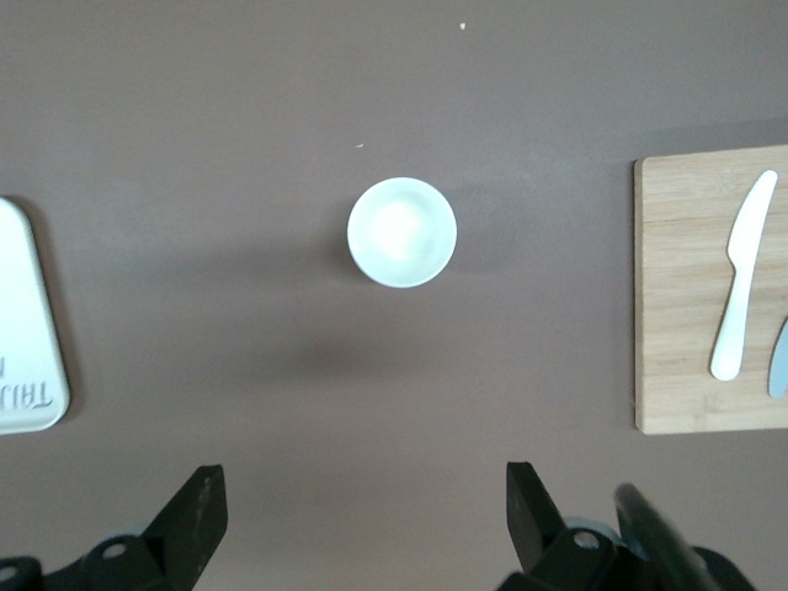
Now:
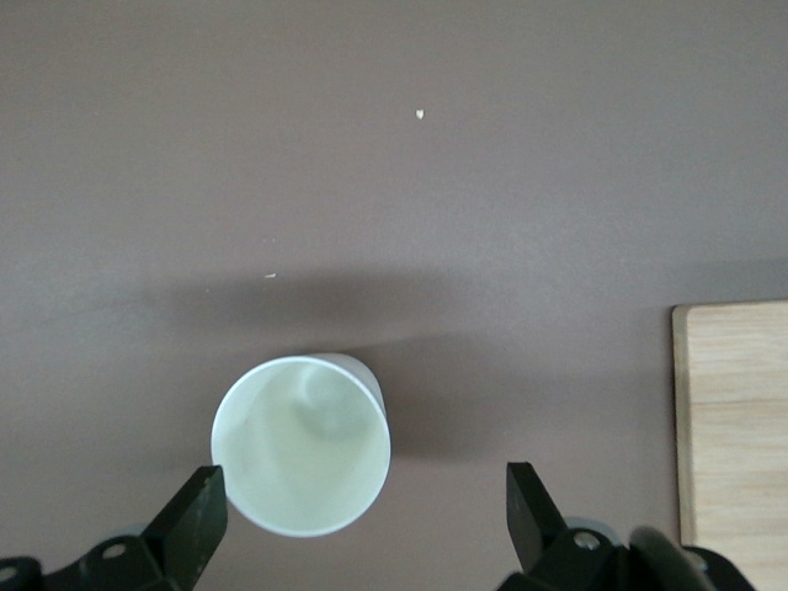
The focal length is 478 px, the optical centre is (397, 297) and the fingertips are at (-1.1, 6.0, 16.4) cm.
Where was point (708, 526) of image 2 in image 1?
[651, 302]
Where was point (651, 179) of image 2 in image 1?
[624, 70]
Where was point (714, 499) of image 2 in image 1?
[655, 284]
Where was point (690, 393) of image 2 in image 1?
[643, 215]
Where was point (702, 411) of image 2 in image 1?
[650, 227]
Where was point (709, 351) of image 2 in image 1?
[656, 187]
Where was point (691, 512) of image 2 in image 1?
[641, 293]
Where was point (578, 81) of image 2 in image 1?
out of view
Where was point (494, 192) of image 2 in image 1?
[514, 82]
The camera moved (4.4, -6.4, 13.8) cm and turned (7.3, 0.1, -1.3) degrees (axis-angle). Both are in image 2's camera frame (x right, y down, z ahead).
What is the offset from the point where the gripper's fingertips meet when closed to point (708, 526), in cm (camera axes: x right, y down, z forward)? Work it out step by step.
Match in image 1: (651, 302)
Lens distortion: small
Corrected for the turn = (651, 302) rotated by (-7.3, -0.1, 1.3) degrees = (652, 369)
Disparity in y = 369 − 526 = -157 px
Pixels from centre = 369 − 297 = 72 px
Depth = (focal length × move down − pixels from centre × move ahead) / disparity = (478 × (-6.4) − 72 × 13.8) / (-157) = (-3059.2 − 993.6) / (-157) = -4052.8 / (-157) = 25.8 cm
Right of the camera ≈ 17.0 cm
Down from the camera ≈ 12.5 cm
From the fingertips = (right, down, depth) − fingertips = (17.0, 12.5, 25.8) − (-1.1, 6.0, 16.4) = (18.1, 6.5, 9.4) cm
Between the fingers? no
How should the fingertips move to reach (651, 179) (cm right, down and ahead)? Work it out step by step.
Match in image 1: (624, 70)
Lens distortion: small
Corrected for the turn = (624, 70) rotated by (-7.3, -0.1, 1.3) degrees = (616, 146)
Disparity in x = 616 − 651 = -35 px
Pixels from centre = 616 − 397 = 219 px
Depth = (focal length × move right − pixels from centre × move ahead) / disparity = (478 × 4.4 − 219 × 13.8) / (-35) = (2103.2 − 3022.2) / (-35) = -919 / (-35) = 26.3 cm
Right of the camera ≈ 14.2 cm
Down from the camera ≈ -6.6 cm
From the fingertips = (right, down, depth) − fingertips = (14.2, -6.6, 26.3) − (-1.1, 6.0, 16.4) = (15.3, -12.6, 9.9) cm
Between the fingers? no
